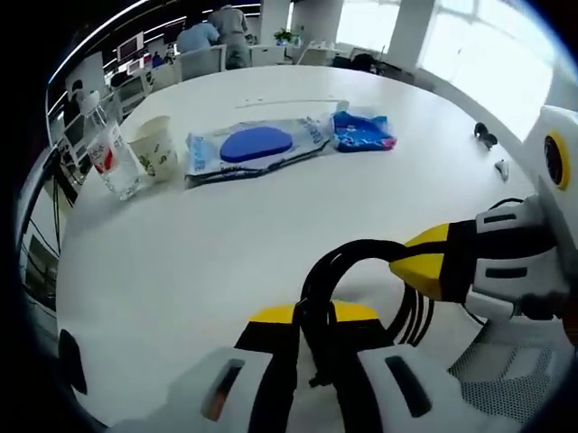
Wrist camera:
What's the as-the-crow-flies distance from the blue tissue packet at (361,131) to the paper cup at (155,149)? Use m.
0.333 m
What's the as-the-crow-flies distance from the white table at (226,244) to the spot at (305,386)? Use m.
0.155 m
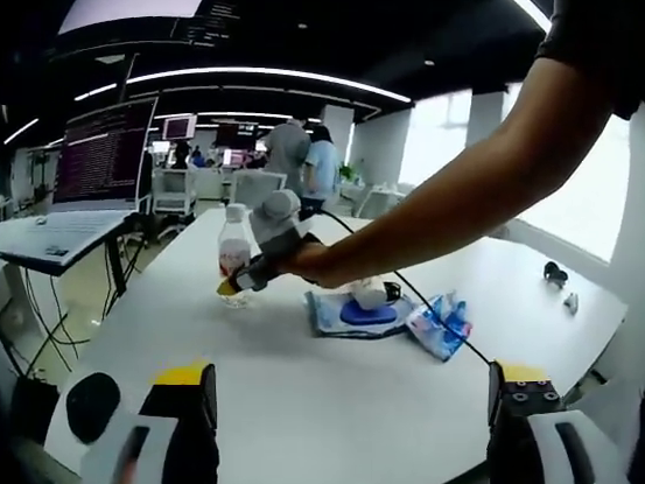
What's the as-the-crow-flies distance from the spot at (442,457) to the crumpled blue-and-white wrapper at (440,322)? Use m.
0.230 m
What's the as-the-crow-flies distance from the light blue pack at (344,315) to the bottle at (232,264)? Use m.
0.209 m
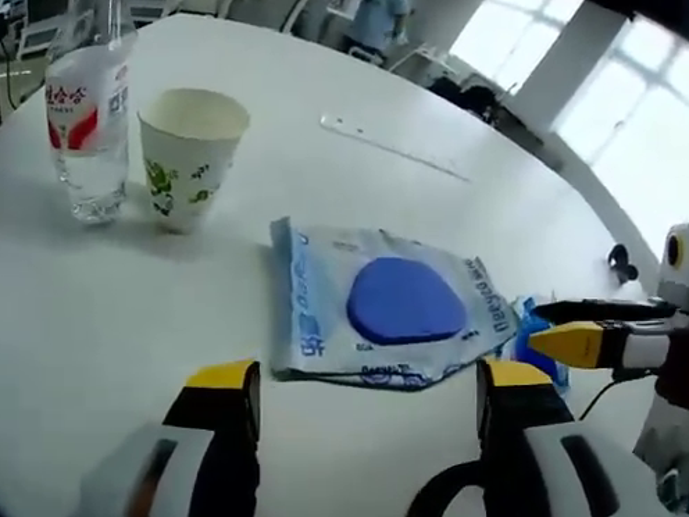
What's the as-the-crow-flies distance from the spot at (332,380) to the small blue tissue pack at (529,328)? Use m.
0.216 m
What's the as-the-crow-flies distance from the paper cup at (188,154) to the thin white strip at (392,149)? Use m.
0.337 m
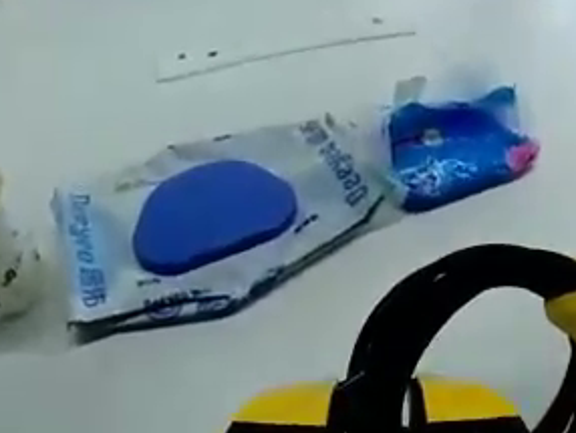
What's the as-the-crow-flies distance from the spot at (45,196) to the small blue packet at (458,148)? Use m.
0.331 m
What's the as-the-crow-flies distance from the spot at (57,299) to the spot at (156,31)? Use m.
0.356 m
